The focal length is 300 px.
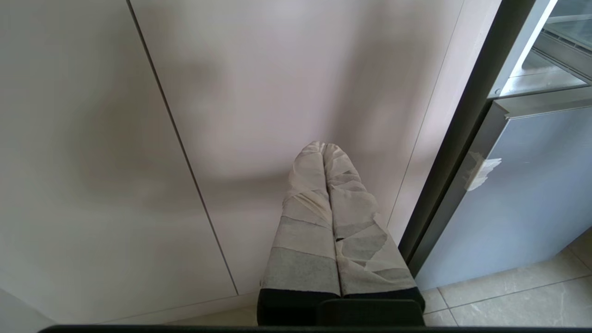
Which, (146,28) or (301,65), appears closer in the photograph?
(146,28)

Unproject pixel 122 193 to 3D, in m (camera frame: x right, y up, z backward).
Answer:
(-0.321, -0.048, -0.568)

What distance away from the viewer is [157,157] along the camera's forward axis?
52.9 cm

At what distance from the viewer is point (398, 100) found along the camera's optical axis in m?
0.560

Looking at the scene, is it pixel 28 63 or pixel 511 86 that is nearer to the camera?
pixel 28 63

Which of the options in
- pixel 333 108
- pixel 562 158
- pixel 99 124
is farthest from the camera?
pixel 562 158

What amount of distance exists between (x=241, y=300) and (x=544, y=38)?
1050 mm

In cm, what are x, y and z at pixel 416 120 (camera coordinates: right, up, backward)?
(24.1, 9.5, -60.8)

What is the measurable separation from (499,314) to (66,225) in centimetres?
132.8

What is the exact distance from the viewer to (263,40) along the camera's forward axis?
429mm

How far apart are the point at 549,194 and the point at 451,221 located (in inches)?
10.43

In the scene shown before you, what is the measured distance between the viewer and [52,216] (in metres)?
0.568

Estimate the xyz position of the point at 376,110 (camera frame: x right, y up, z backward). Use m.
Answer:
(0.150, 0.106, -0.564)

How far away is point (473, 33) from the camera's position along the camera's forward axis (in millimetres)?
499

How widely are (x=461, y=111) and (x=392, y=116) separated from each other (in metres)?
0.177

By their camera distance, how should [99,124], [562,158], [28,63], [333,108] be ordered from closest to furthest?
1. [28,63]
2. [99,124]
3. [333,108]
4. [562,158]

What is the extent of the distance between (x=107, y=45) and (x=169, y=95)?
0.097 meters

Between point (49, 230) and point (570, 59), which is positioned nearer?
point (570, 59)

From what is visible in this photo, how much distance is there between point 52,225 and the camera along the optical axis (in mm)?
586

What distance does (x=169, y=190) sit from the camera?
0.592 m

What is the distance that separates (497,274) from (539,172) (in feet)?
2.186

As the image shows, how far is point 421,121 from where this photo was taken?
614 mm

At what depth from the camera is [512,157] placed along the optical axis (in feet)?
2.032
